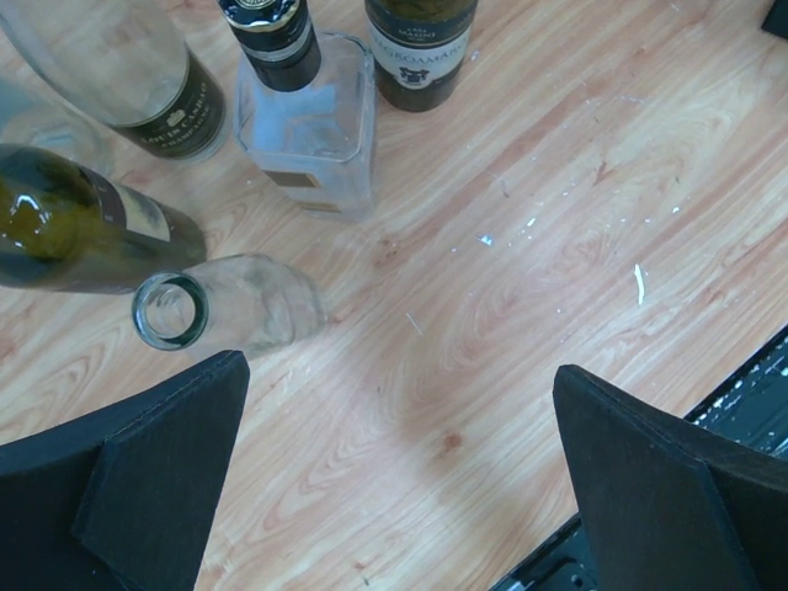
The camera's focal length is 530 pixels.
### Copying the photo's arrangement of the dark bottle at <419, 27> and the labelled bottle at <41, 228> onto a shelf, which side would the dark bottle at <419, 27> occupy, left or right?
right

### If the labelled bottle at <41, 228> were nudged slightly to the left in the image, would the gap between it and the dark bottle at <419, 27> in the photo shrink?
no

### In OpenGL-style texture coordinates with v = 0 at the bottom of the image, which has the greater v, the labelled bottle at <41, 228> or the dark bottle at <419, 27>?
the dark bottle

